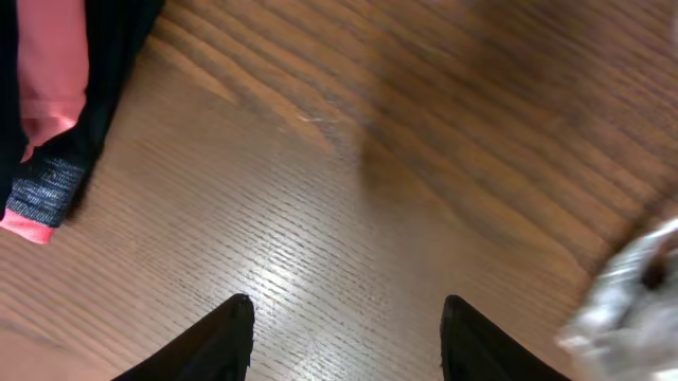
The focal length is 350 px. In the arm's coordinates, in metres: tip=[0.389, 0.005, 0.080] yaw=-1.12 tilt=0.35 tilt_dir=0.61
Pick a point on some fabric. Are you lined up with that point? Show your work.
Fabric: at (53, 26)
Spot straight below the gripper: (349, 235)
Offset right in the picture ≈ -0.121 m
Offset up in the picture ≈ 0.095 m
Picture right, in the arm's axes = (cos(yaw), sin(yaw)) = (cos(-1.12), sin(-1.12)) = (0.436, -0.900)
Picture up, in the arm's axes = (-sin(yaw), cos(yaw)) = (0.900, 0.436)
Move = offset right × picture right + offset up × picture up = -0.121 × (0.436, -0.900) + 0.095 × (0.900, 0.436) = (0.033, 0.150) m
New position = tip + move = (0.389, 0.005) + (0.033, 0.150) = (0.422, 0.155) m
Length of the move = √(0.033² + 0.150²) = 0.154 m
Lined up (within 0.02 m)? 0.154 ≥ 0.02, so no
